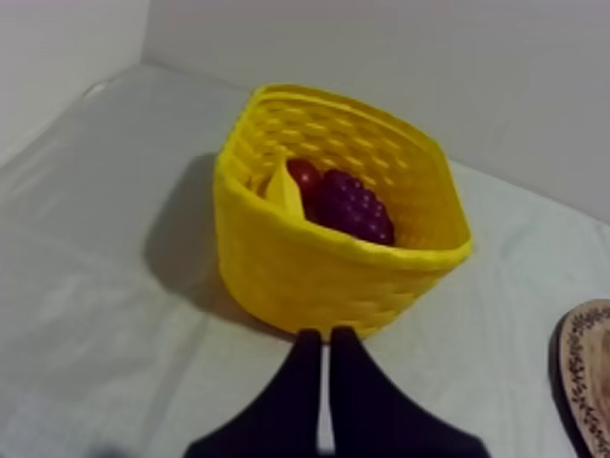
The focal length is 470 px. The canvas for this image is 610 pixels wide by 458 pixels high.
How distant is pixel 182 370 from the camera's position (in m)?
0.307

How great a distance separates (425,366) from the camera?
375mm

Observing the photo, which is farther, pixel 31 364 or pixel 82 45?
pixel 82 45

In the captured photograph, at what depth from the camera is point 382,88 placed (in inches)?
27.24

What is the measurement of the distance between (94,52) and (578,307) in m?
0.699

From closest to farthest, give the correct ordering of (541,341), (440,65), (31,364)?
(31,364) → (541,341) → (440,65)

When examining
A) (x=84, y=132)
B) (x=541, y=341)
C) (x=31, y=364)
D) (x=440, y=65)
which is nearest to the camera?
(x=31, y=364)

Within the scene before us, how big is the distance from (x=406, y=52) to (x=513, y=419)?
52.3 cm

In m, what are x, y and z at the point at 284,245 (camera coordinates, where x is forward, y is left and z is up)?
(0.297, 0.013, -0.010)

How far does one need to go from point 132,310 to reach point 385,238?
23.2cm

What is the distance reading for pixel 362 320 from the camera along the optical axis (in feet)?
1.134

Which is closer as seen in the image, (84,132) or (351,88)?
(84,132)

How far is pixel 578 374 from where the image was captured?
0.389 meters

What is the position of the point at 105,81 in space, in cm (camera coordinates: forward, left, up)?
(63.8, 30.0, 22.2)

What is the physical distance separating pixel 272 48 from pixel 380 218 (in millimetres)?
391

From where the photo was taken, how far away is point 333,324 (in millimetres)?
344

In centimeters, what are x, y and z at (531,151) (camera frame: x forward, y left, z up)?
(69.2, -36.5, 12.6)

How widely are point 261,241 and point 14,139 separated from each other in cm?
36.1

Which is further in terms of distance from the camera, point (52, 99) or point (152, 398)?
point (52, 99)

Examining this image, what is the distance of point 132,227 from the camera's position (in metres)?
0.415

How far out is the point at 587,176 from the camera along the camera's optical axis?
27.10 inches

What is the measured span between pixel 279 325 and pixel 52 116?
0.413m

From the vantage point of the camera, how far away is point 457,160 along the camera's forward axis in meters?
0.728
